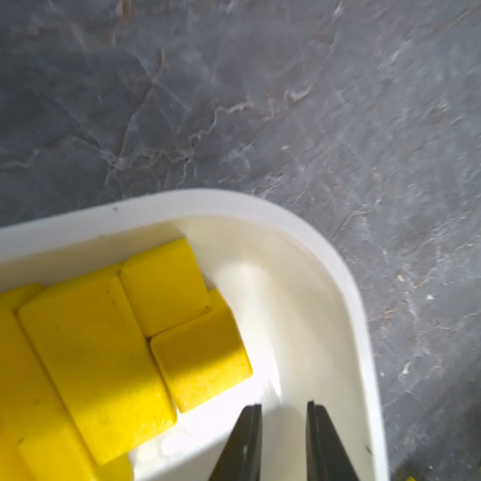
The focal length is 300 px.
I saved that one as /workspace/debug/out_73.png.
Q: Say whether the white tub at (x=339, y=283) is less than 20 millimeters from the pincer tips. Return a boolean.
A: False
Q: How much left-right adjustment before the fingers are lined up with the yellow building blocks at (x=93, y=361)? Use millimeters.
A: left by 61
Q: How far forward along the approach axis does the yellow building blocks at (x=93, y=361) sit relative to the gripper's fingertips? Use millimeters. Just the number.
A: 9
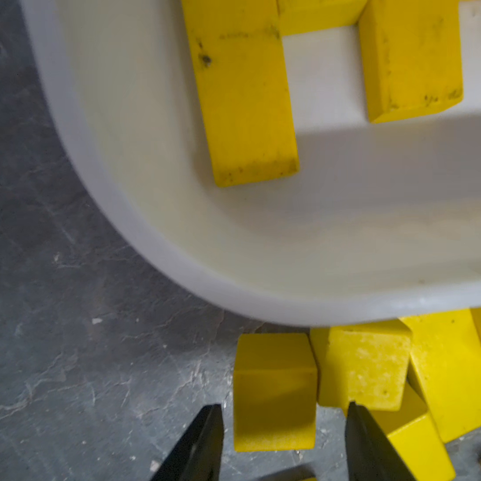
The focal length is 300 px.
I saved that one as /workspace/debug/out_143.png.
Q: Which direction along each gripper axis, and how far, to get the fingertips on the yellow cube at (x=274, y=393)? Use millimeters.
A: left by 2, up by 3 and forward by 8
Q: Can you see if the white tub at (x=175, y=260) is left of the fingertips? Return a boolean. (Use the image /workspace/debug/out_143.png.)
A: True
